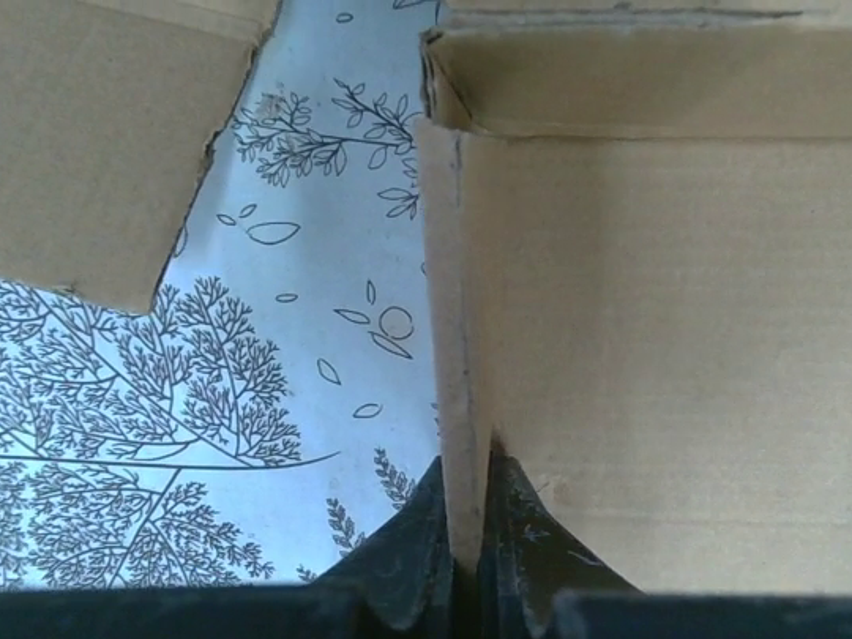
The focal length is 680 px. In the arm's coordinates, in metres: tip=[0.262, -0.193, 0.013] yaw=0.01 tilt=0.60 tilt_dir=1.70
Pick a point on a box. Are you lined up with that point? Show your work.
Box: at (791, 209)
Where the gripper would land, going straight down: (482, 464)
Gap right in the picture ≈ 0.060 m
Gap up in the picture ≈ 0.056 m
Picture right, in the arm's axes = (cos(yaw), sin(yaw)) = (cos(0.01), sin(0.01)) = (1.000, 0.010)
Picture up, in the arm's axes = (-sin(yaw), cos(yaw)) = (-0.010, 1.000)
Move = gap right * picture right + gap up * picture up = 0.060 * (1.000, 0.010) + 0.056 * (-0.010, 1.000) = (0.059, 0.057) m
Target = tip + move = (0.262, -0.193) + (0.059, 0.057) = (0.321, -0.136) m
Distance to move = sqrt(0.059^2 + 0.057^2) = 0.082 m
Lined up (within 0.02 m)? 0.082 >= 0.02, so no
